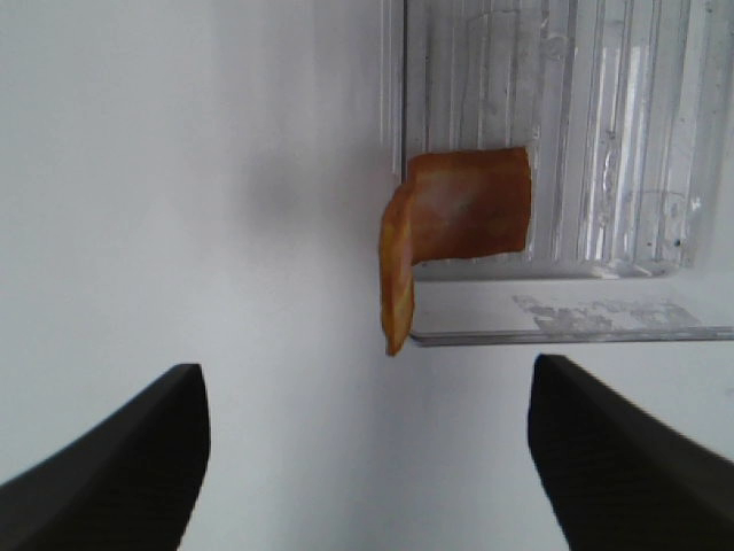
(1) Where along the depth axis is the spot at pixel x=131, y=157, counting from the camera?
Solution: Roughly 22 cm.
(2) Where along the depth axis is the spot at pixel x=327, y=262, counting from the camera?
Solution: Roughly 23 cm.
(3) Where along the depth axis is the spot at pixel x=571, y=335, counting from the camera?
Solution: Roughly 20 cm.
(4) Where along the depth axis is the spot at pixel x=216, y=266, counting from the camera?
Solution: Roughly 23 cm.
(5) Where along the depth axis is the spot at pixel x=572, y=227, counting from the camera?
Solution: Roughly 24 cm.
(6) Where along the depth axis is the spot at pixel x=388, y=49, counting from the camera?
Solution: Roughly 22 cm.
(7) What depth does the camera see the spot at pixel x=125, y=271 at?
Solution: Roughly 23 cm.
